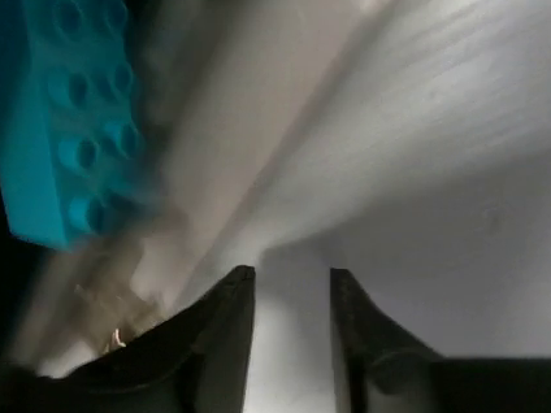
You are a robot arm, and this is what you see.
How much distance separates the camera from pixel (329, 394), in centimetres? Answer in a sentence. From the lens, pixel (329, 394) is about 17.1 centimetres away.
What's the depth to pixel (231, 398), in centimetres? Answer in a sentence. In camera coordinates, pixel (231, 398) has a depth of 11.5 centimetres.
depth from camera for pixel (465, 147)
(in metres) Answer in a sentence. From the viewpoint of this photo, pixel (465, 147) is 0.123 metres away.
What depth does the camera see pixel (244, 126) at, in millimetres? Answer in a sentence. The camera sees pixel (244, 126) at a depth of 148 millimetres.
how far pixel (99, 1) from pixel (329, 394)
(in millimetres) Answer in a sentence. Pixel (99, 1) and pixel (329, 394) are 138 millimetres apart.
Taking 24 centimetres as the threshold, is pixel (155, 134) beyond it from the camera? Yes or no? no
